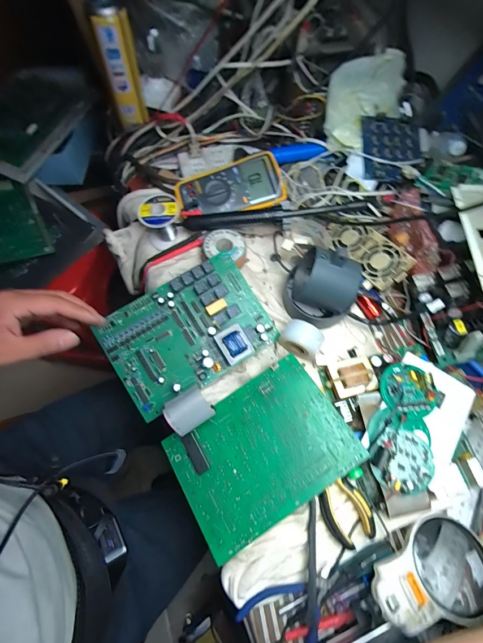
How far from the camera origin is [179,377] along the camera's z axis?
0.452 metres

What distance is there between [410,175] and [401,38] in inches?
15.47

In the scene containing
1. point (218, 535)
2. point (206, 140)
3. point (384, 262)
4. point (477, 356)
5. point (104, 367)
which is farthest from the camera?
point (104, 367)

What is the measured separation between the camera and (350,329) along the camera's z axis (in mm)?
502

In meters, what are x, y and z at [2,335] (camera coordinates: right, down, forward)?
(-0.228, 0.013, 0.302)

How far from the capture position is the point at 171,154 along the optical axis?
23.71 inches

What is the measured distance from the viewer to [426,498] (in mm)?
374

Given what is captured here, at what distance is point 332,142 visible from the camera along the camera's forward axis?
0.556m

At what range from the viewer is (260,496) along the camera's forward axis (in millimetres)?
384

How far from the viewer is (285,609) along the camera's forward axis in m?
0.367

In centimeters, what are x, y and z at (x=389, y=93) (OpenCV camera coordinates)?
(25.2, -38.8, 53.6)

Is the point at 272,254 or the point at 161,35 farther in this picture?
the point at 161,35

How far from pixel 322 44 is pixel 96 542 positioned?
82.9 cm

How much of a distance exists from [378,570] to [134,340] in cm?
40.1

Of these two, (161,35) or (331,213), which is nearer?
(331,213)

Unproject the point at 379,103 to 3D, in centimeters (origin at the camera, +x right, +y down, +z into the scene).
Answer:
(23.8, -37.6, 54.4)

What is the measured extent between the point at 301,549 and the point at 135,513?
29.8 cm

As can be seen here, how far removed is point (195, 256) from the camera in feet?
1.701

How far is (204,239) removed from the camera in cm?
51.9

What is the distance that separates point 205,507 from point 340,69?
0.722 m

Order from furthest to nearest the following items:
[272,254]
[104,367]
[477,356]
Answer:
[104,367]
[272,254]
[477,356]

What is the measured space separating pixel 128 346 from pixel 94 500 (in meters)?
0.219

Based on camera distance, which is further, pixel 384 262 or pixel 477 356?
pixel 384 262
